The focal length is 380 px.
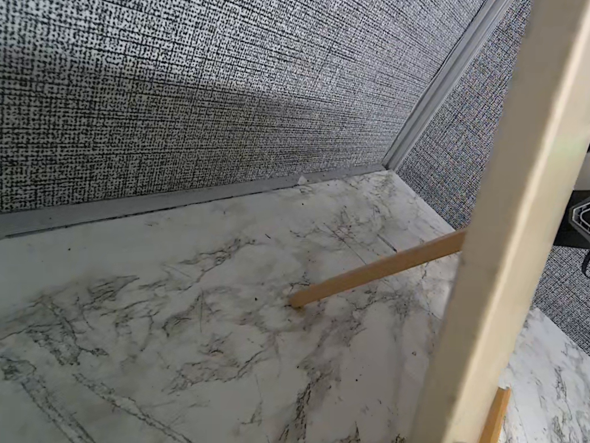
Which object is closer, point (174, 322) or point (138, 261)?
point (174, 322)

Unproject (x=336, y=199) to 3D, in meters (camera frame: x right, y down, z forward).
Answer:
(0.070, -0.031, 0.610)

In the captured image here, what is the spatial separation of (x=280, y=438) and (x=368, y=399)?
0.103 metres

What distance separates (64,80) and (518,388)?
59.5 cm

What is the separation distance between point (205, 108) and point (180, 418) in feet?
0.949

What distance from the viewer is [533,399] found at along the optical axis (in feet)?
1.557

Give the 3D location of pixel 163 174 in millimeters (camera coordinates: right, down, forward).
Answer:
(-139, -45, 438)

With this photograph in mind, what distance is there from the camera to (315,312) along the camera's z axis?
398mm

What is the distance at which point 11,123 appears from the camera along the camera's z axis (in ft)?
1.028

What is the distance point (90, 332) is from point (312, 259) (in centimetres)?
24.7

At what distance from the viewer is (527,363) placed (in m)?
0.537

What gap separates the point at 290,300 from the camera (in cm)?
38.8

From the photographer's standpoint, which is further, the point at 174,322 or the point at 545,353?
the point at 545,353

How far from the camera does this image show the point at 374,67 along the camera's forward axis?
0.610 metres

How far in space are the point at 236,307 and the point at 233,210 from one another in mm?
136

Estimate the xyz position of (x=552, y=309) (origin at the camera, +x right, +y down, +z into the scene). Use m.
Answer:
(0.562, 0.180, 0.752)

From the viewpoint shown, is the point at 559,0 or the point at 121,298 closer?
the point at 559,0

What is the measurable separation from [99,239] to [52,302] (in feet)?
0.229

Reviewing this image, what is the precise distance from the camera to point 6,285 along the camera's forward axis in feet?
0.918

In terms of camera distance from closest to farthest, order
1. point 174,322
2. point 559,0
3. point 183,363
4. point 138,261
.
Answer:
1. point 559,0
2. point 183,363
3. point 174,322
4. point 138,261

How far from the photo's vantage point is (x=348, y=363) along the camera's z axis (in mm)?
367

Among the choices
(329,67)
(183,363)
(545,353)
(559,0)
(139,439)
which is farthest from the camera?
(545,353)

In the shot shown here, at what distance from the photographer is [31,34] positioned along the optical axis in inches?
11.36
